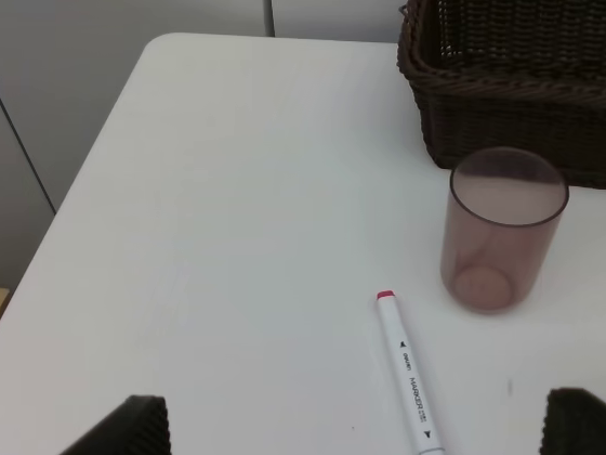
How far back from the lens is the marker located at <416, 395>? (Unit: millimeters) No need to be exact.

Estimated at 359mm.

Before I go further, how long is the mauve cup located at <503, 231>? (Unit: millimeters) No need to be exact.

I'd put the mauve cup located at <503, 231> at 101mm.

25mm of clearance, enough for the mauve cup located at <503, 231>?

no

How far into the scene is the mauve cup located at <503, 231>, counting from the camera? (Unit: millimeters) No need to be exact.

343mm or so.

